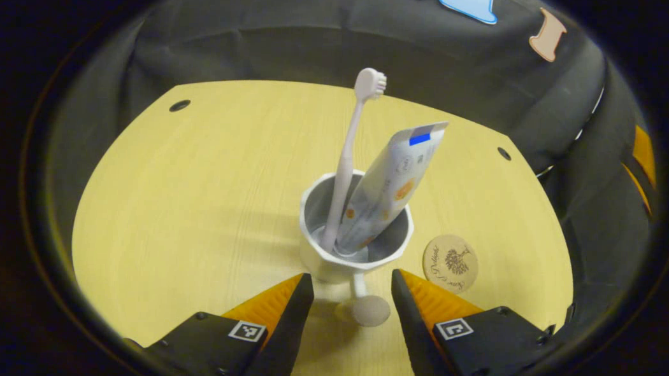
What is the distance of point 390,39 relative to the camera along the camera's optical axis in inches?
13.97

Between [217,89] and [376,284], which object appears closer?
[376,284]

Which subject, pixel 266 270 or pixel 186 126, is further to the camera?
pixel 186 126

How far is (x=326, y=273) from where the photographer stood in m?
0.158

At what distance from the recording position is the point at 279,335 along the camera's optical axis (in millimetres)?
68

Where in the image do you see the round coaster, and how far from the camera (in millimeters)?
(450, 263), 230 millimeters

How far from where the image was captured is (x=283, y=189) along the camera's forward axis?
26.6 centimetres

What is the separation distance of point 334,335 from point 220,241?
0.177 m

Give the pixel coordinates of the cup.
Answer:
[352, 254]

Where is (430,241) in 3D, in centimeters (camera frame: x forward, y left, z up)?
(25.1, -13.2, -8.5)

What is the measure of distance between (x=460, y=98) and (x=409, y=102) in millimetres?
169

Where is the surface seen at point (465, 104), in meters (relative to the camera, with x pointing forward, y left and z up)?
(0.483, -0.396, 0.300)

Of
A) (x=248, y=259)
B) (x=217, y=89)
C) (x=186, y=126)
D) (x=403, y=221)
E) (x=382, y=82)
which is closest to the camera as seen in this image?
(x=382, y=82)

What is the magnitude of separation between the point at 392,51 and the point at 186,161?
52.0 centimetres

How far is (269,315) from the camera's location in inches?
3.35

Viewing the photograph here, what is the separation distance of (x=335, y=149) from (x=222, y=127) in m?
0.218

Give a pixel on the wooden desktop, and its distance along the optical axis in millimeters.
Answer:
(199, 210), 224 millimeters

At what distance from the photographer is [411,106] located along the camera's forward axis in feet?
1.612

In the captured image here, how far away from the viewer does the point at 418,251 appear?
0.788 feet

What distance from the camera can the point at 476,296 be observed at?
0.660ft
